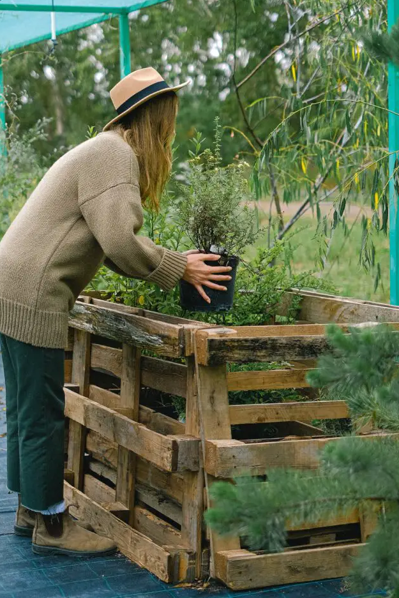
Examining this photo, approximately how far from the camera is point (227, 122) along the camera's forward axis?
53.3 ft

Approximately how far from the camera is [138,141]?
2853mm

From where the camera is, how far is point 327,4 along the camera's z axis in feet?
16.8

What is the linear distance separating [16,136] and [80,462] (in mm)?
3748

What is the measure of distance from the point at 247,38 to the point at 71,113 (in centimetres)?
634

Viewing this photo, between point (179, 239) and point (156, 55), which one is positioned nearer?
point (179, 239)

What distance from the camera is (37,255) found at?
2773 mm

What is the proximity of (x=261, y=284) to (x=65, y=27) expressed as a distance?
4.43 m

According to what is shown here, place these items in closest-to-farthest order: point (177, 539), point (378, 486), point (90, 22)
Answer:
point (378, 486), point (177, 539), point (90, 22)

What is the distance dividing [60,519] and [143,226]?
1.12 m

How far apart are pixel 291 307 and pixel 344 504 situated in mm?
1840

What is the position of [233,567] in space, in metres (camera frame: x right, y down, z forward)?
(0.10, 0.79, 2.59)

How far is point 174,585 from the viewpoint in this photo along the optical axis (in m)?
2.67

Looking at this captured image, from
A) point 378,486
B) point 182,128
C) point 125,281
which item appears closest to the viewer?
point 378,486

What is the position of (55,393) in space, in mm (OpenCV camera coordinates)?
(-487, 319, 2920)

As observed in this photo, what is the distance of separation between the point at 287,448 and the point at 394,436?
89 cm

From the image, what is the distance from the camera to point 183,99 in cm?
1584

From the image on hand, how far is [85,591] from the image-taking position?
104 inches

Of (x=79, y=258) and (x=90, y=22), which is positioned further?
(x=90, y=22)

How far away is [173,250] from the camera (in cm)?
313

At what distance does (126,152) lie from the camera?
273 cm

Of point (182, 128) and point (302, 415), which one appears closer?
point (302, 415)

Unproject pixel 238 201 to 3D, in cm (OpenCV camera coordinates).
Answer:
(13, -33, 296)
